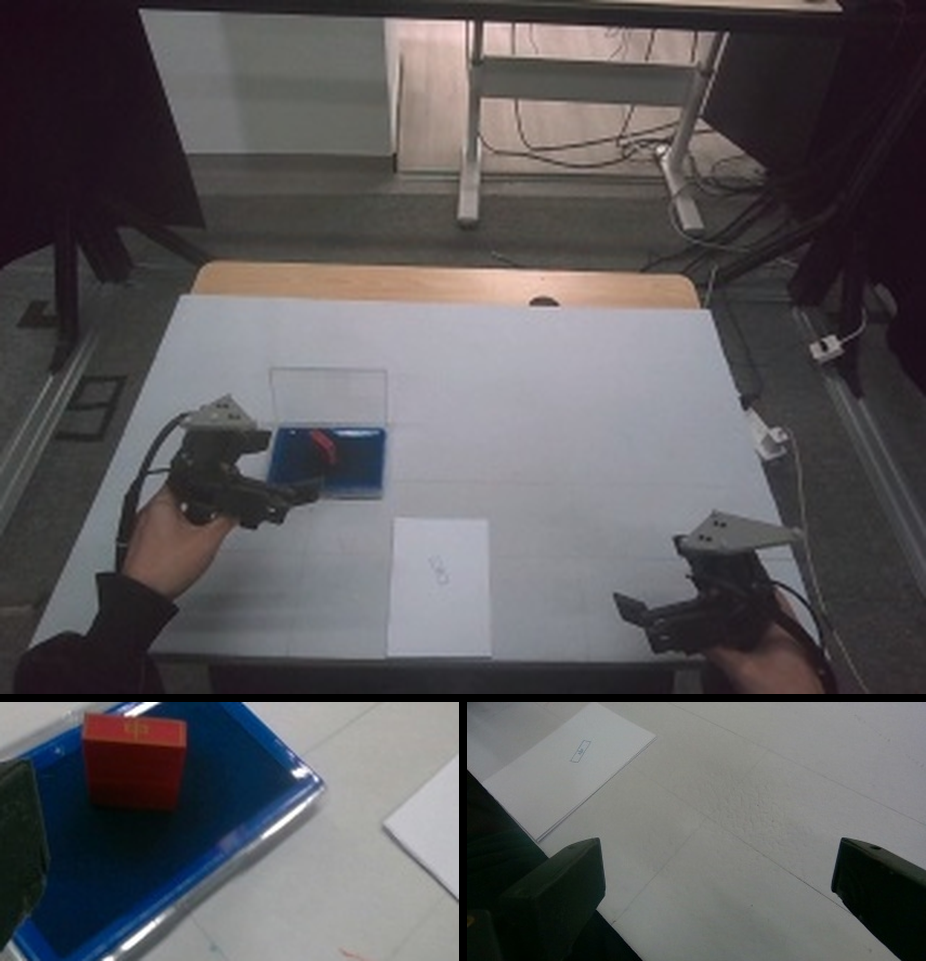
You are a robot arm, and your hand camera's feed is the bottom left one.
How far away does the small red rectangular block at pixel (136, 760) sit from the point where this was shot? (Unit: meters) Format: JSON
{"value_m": 0.160}
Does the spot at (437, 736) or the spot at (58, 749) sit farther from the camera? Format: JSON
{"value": "spot at (437, 736)"}
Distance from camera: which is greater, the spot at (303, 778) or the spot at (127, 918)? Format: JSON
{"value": "spot at (303, 778)"}
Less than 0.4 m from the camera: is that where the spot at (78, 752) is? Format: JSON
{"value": true}
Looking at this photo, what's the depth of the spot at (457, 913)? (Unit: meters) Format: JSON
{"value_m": 0.208}
